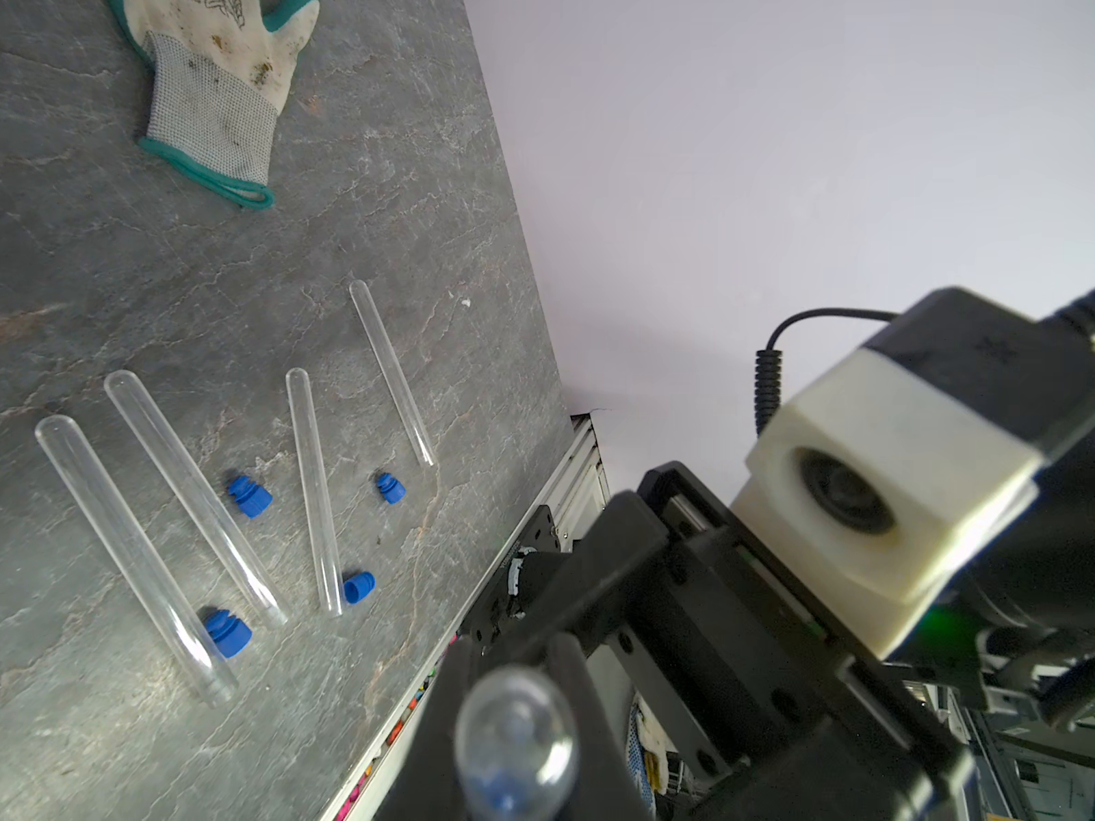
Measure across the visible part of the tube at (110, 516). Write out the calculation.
Physical span: about 15.4 cm
Edge pixels: (48, 417), (225, 701)
Span in the image = sqrt((225 - 48)^2 + (701 - 417)^2) = 335 px
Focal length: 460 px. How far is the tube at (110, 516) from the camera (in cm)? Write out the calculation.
Distance = focal length * physical span / span in the image = 460 * 15.4 / 335 = 21.1 cm
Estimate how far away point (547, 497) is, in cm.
58.9
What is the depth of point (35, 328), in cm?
19.5
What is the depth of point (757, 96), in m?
0.50
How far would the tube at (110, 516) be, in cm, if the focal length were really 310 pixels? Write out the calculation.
Distance = focal length * physical span / span in the image = 310 * 15.4 / 335 = 14.3 cm
